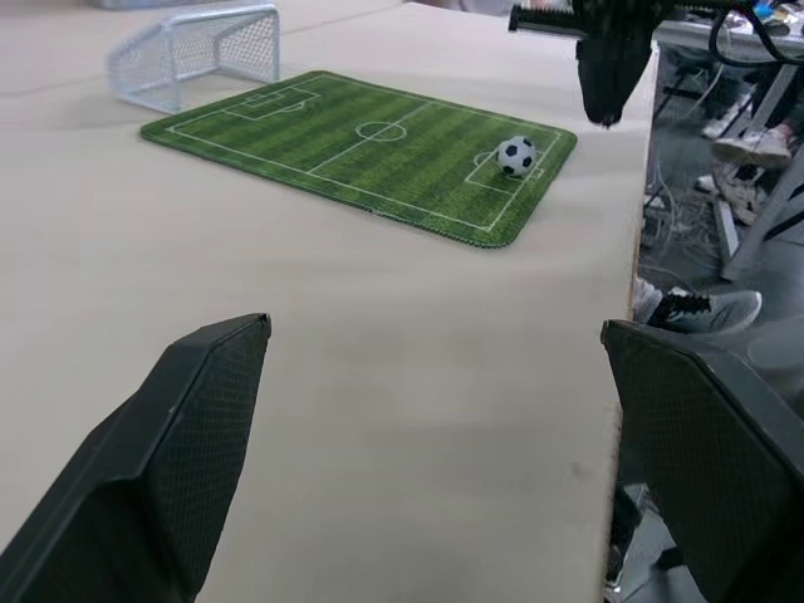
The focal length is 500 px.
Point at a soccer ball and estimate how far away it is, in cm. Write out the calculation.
Pixel: (518, 151)
Endpoints: (496, 155), (534, 155)
Size in the image = 534 - 496 = 38 px
Real size ≈ 2.1 cm
Depth = focal length × real size / size in the image = 500 × 2.1 / 38 = 27.6 cm
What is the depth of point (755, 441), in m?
0.06
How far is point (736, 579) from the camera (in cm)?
6.4
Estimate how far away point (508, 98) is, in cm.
41.3
